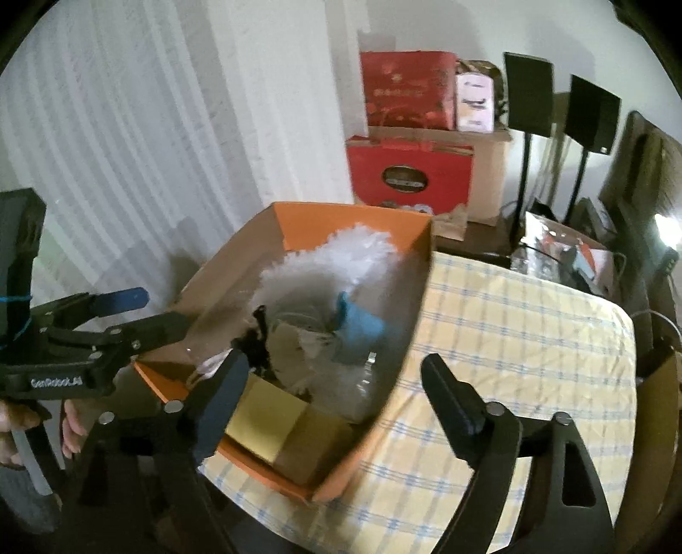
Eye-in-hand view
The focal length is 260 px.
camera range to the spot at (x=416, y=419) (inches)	9
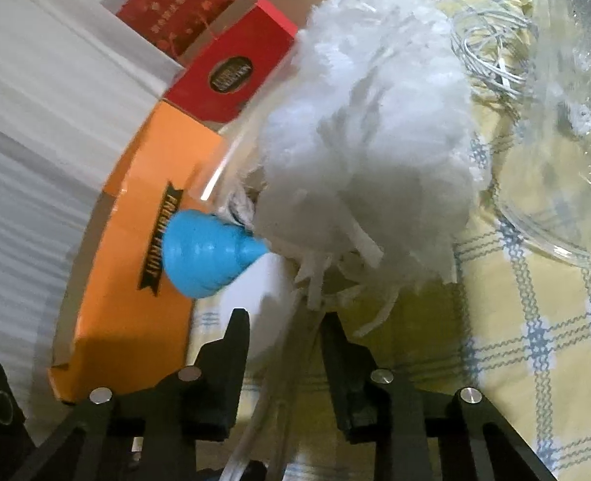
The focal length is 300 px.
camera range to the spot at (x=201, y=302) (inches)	9
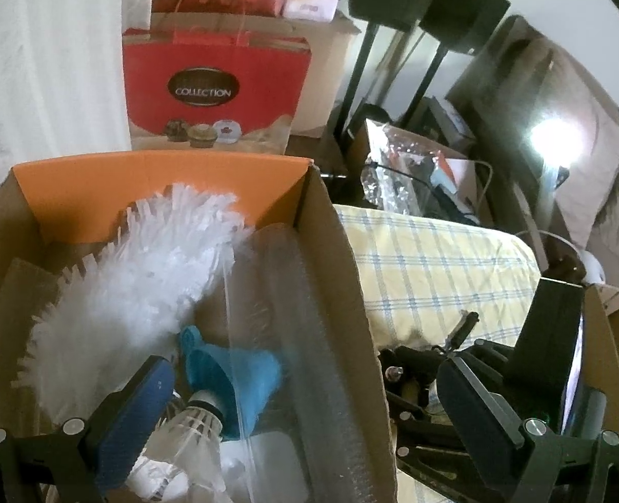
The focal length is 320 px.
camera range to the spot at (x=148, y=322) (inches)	6
